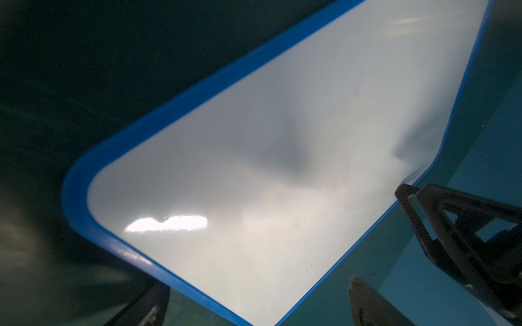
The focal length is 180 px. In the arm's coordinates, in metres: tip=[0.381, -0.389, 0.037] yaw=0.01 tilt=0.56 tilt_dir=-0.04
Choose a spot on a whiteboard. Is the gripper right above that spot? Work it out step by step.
Whiteboard: pixel (282, 169)
Where the gripper would land: (240, 244)
Offset right in the image ≈ 0.028 m
Offset up in the image ≈ 0.041 m
Image right, in the arm's axes = (cos(yaw), sin(yaw)) = (cos(0.01), sin(0.01)) = (1.000, 0.010)
Image up, in the arm's axes = (-sin(yaw), cos(yaw)) = (-0.010, 1.000)
Move = offset right × image right + offset up × image up = 0.028 × (1.000, 0.010) + 0.041 × (-0.010, 1.000) = (0.028, 0.041) m
Target = tip + move = (0.381, -0.389) + (0.028, 0.041) = (0.409, -0.348) m
Length of the move = √(0.028² + 0.041²) = 0.050 m
Lined up (within 0.02 m)? 0.050 ≥ 0.02, so no
